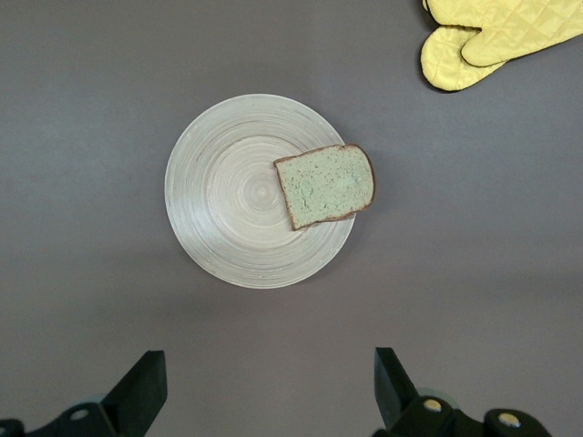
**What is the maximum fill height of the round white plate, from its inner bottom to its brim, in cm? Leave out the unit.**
3.1

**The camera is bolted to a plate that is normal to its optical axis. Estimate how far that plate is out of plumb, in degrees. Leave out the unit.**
84

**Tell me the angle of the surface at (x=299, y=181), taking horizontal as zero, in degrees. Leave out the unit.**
17

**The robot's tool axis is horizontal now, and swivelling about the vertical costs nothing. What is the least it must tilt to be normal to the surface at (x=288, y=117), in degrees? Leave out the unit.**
66

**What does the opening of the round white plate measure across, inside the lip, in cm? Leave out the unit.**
27.8

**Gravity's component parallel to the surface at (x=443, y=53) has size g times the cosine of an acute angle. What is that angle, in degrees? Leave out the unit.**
88

